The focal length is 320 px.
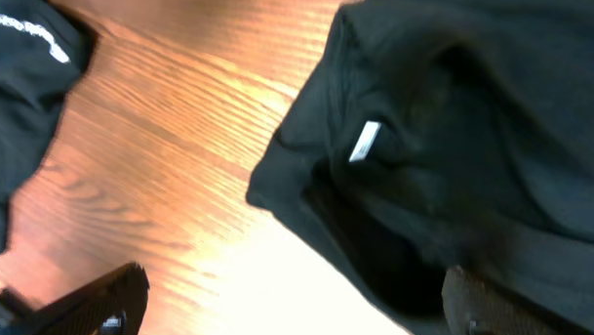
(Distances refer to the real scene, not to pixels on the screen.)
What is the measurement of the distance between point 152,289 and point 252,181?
175 millimetres

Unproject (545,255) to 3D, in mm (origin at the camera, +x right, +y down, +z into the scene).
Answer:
(145, 51, 184)

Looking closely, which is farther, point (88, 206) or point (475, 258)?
point (88, 206)

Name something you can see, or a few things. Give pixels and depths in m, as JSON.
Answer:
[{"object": "white logo", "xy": [59, 53], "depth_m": 0.280}]

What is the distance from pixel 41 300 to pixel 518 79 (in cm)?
53.2

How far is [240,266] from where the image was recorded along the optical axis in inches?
10.81

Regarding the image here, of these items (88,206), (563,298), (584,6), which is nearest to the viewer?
(584,6)

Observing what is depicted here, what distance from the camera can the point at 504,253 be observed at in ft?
0.63

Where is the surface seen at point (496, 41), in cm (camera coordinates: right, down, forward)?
(11.0, -6.9, 17.3)

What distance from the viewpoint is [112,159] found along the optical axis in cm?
30.6

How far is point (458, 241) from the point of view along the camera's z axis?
0.20 meters

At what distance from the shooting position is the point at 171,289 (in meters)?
0.31

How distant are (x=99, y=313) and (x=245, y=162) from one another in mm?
187

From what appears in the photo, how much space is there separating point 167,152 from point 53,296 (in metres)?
0.26

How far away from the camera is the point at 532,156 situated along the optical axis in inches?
7.00

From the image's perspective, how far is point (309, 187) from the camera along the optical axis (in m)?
0.21

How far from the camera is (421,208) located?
201 millimetres

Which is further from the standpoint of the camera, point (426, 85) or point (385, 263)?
point (385, 263)
